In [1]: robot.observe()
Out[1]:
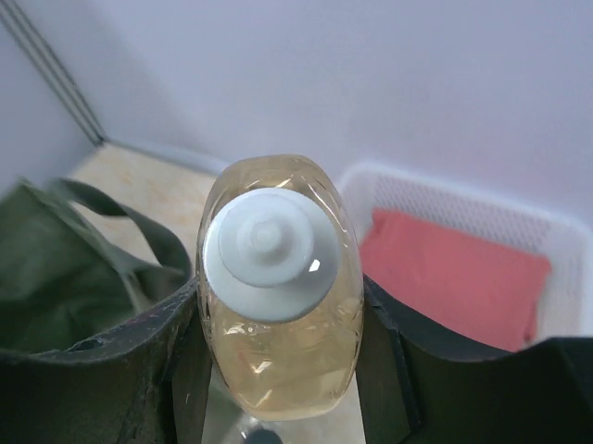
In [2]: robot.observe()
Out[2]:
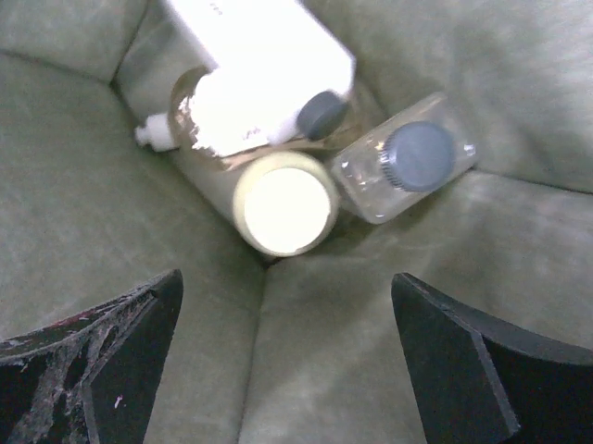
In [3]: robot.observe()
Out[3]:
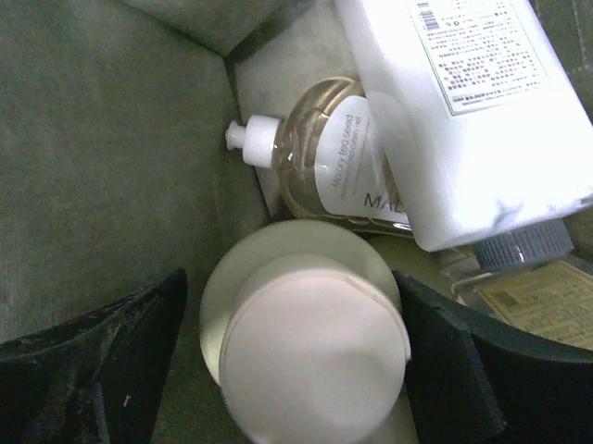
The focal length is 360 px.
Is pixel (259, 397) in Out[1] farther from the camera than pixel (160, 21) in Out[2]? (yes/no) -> No.
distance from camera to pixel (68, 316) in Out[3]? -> 9.9 cm.
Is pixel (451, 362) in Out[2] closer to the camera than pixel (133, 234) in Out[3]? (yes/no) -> Yes.
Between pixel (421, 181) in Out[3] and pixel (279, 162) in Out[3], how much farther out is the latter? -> 6.0 cm.
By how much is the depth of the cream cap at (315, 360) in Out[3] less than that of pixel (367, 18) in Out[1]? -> 32.4 cm.
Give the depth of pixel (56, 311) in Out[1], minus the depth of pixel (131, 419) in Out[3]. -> 33.4 cm.
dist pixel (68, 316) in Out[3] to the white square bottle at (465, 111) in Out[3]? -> 15.7 cm.
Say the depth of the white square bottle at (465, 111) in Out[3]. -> 14.7 cm.
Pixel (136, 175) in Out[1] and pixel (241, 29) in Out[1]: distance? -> 42.6 cm.
